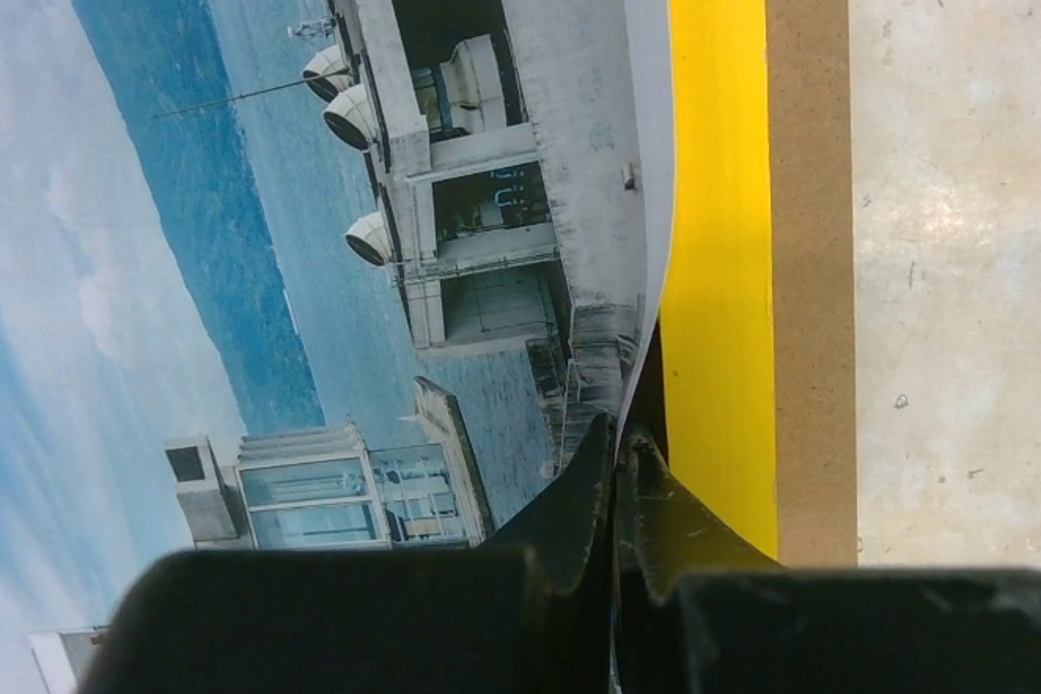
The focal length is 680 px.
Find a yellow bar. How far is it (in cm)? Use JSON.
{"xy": [717, 329], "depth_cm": 13.8}
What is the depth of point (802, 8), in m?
0.13
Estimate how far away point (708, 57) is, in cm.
12.6
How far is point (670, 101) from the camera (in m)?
0.13
